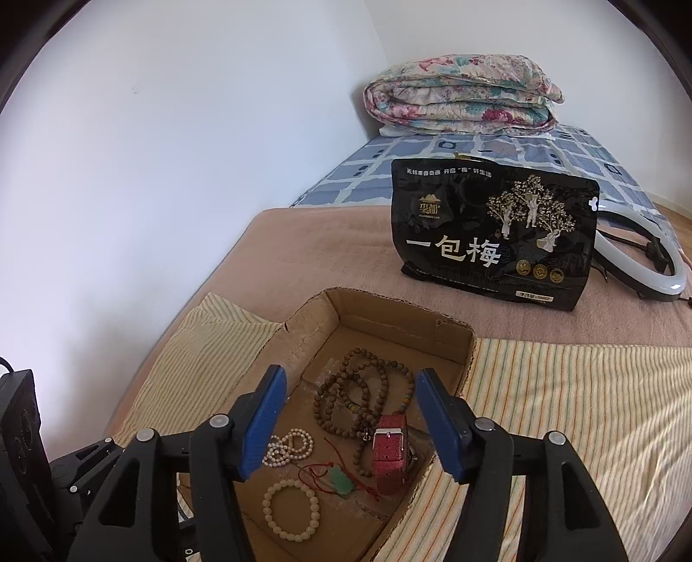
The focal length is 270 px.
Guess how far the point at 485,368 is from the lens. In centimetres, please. 22.9 centimetres
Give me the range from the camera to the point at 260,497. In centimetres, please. 19.5 centimetres
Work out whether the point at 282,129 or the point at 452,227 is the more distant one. the point at 282,129
